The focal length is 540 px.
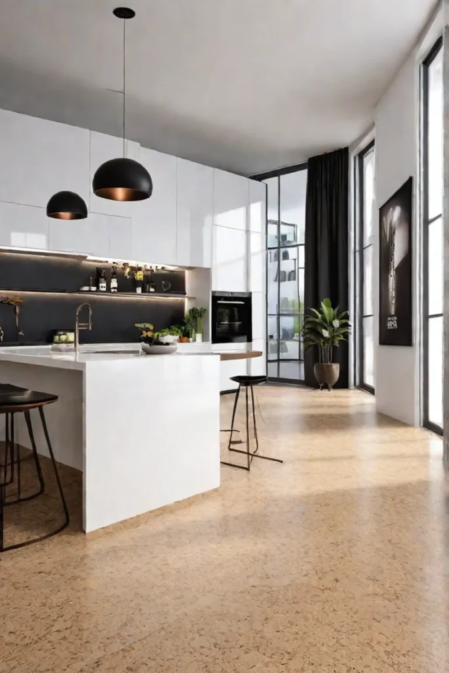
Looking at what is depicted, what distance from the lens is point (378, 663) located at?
63.4 inches

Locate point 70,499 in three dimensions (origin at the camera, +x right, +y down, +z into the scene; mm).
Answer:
(-901, 953, 3174)

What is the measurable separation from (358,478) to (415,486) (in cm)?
36

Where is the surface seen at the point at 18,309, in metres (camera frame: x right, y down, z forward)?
(-2.27, -0.30, 5.96)

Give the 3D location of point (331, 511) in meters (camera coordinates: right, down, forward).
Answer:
(0.58, 0.94, 2.92)

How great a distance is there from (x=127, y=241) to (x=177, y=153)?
216cm

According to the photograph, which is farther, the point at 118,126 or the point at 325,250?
the point at 325,250

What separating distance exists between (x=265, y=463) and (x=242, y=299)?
4.36 metres

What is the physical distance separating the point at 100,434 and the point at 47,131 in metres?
4.10

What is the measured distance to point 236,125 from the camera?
6805mm

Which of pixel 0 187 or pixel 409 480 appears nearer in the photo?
pixel 409 480

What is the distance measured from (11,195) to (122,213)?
4.42 feet

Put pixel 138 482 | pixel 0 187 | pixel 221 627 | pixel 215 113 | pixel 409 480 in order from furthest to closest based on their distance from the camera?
1. pixel 215 113
2. pixel 0 187
3. pixel 409 480
4. pixel 138 482
5. pixel 221 627

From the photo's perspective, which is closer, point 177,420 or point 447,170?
point 447,170

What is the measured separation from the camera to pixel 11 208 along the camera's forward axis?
541 cm

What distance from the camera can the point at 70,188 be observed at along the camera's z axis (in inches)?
230

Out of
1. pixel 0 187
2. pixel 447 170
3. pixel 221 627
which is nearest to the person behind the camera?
pixel 447 170

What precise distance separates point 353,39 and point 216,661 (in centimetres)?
495

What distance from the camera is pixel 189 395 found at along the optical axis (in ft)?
10.4

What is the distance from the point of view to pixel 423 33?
4.70m

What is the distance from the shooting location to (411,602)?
1.97 metres

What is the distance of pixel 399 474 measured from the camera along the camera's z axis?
3.62 m

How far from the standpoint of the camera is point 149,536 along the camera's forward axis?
259cm
